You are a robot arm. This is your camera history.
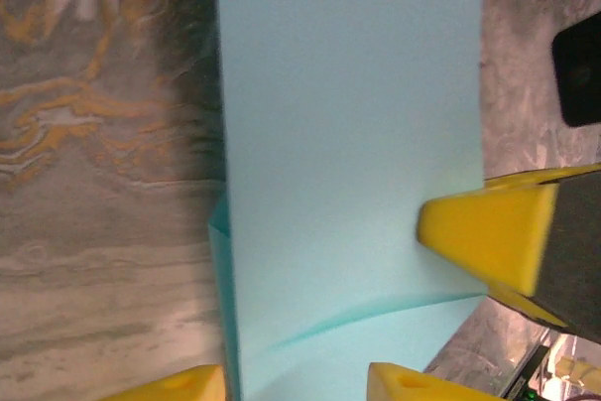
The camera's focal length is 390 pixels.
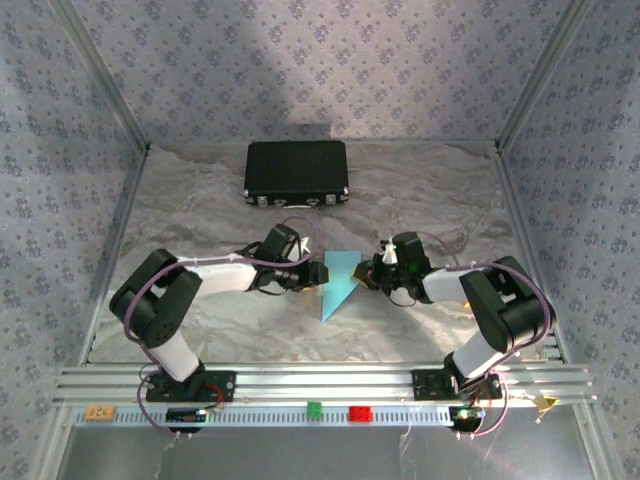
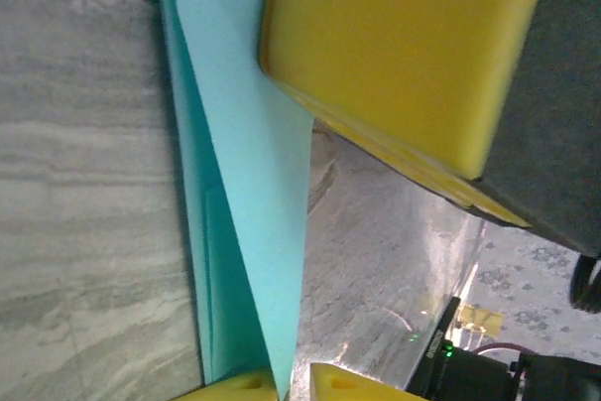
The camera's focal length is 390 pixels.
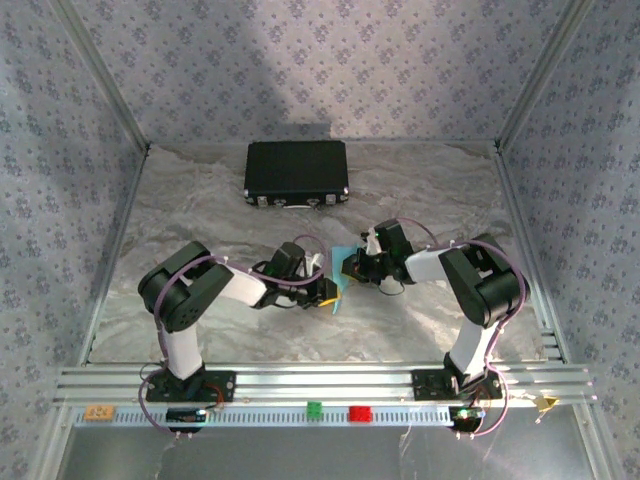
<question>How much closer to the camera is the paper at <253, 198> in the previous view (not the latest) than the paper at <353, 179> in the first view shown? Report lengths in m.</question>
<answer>0.050</answer>
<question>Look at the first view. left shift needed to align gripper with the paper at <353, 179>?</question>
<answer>Nope.</answer>
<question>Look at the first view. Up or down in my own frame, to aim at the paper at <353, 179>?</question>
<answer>up</answer>
